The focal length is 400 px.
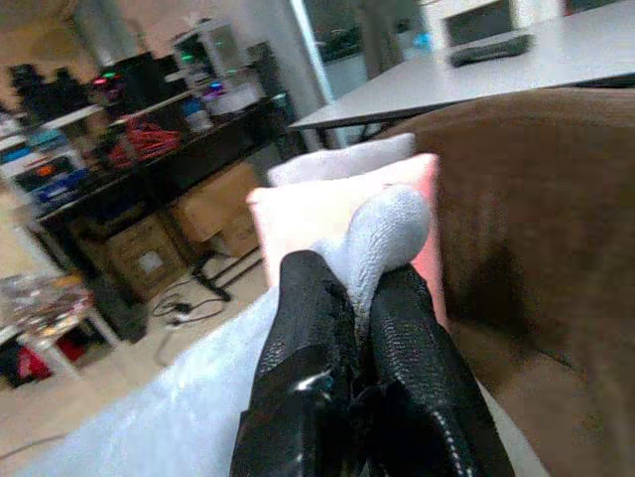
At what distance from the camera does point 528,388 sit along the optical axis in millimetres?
598

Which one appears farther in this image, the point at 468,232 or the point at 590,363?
the point at 468,232

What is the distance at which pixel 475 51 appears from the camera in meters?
1.008

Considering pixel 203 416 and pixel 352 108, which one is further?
pixel 352 108

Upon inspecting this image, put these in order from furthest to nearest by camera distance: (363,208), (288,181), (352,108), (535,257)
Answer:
(352,108) → (288,181) → (535,257) → (363,208)

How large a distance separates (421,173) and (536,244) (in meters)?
0.207

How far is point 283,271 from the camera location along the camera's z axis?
0.084 m

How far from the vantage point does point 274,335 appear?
67mm

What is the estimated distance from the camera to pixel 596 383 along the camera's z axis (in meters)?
0.516

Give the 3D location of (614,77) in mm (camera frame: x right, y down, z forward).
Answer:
(456, -240, 617)

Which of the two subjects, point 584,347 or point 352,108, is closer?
point 584,347

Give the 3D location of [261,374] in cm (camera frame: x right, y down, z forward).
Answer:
(-0.9, 2.2, 6.3)

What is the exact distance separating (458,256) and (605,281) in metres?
0.242

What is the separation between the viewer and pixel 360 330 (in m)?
0.071

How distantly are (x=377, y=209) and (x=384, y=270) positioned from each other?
13 mm

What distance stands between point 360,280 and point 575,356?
0.634 metres

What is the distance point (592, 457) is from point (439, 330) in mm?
603

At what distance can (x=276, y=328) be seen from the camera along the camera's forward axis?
2.70 inches

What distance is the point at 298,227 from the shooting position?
22.97 inches

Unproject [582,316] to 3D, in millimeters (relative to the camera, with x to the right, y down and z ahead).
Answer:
(356, 110, 538)

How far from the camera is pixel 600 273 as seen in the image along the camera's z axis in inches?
19.85

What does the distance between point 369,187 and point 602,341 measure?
0.347 meters

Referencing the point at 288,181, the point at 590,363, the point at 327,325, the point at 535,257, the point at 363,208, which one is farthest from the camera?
the point at 288,181
